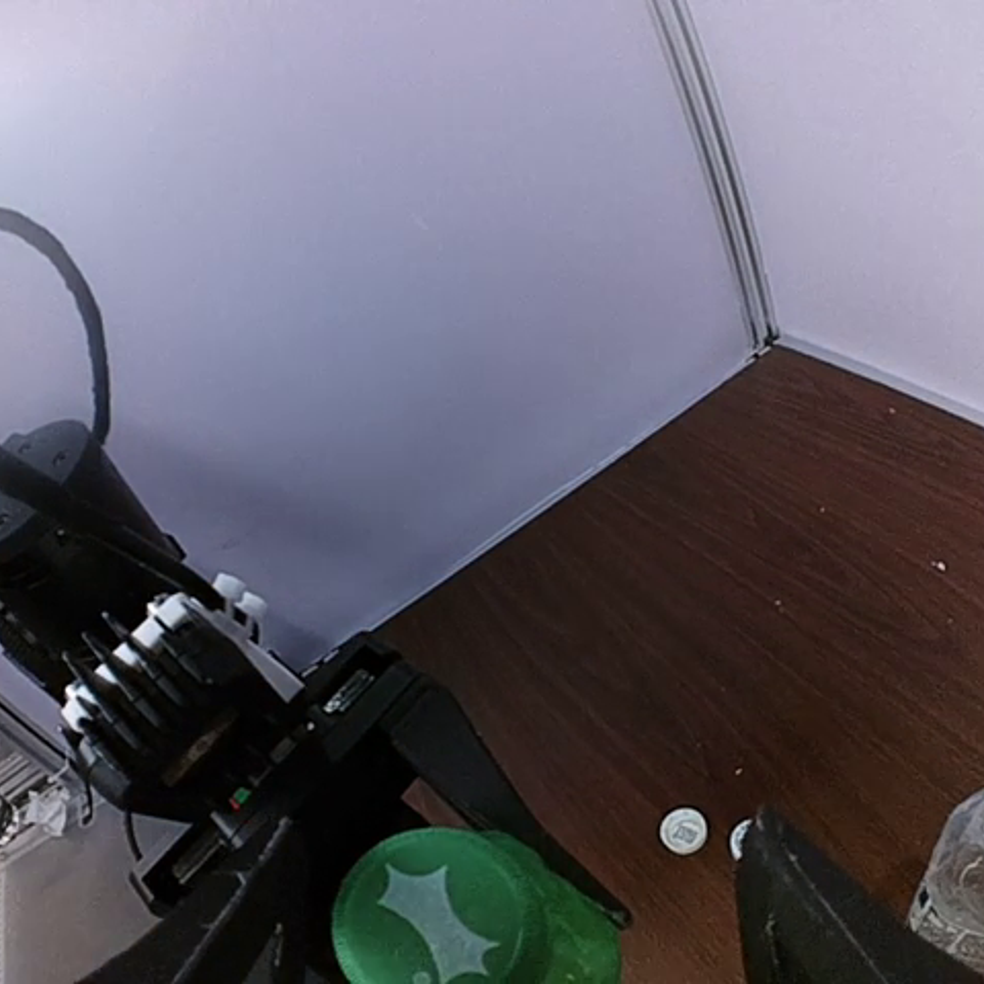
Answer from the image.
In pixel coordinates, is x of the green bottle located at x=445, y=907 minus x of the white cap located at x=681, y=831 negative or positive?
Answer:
negative
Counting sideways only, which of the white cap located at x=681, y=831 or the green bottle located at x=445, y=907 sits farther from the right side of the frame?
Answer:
the green bottle
